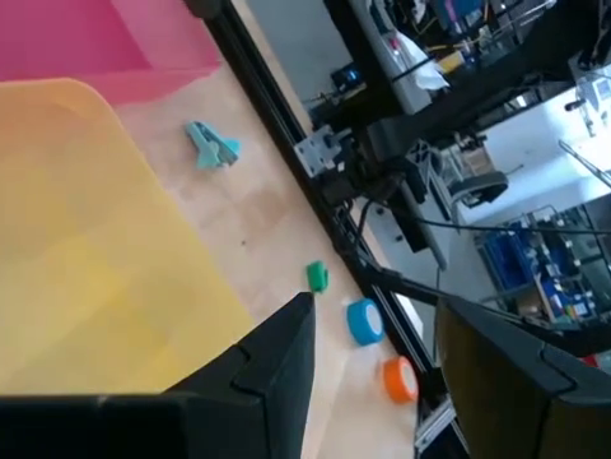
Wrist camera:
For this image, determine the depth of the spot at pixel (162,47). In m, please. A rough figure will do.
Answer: 0.40 m.
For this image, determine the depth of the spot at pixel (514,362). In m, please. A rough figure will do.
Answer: 0.07 m.
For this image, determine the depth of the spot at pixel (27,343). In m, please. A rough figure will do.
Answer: 0.23 m.
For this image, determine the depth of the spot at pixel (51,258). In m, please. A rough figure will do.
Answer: 0.26 m.
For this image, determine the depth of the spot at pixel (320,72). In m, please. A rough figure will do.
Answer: 3.42 m.
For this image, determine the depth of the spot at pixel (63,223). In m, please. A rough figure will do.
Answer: 0.27 m.
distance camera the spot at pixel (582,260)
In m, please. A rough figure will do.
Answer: 4.65 m.
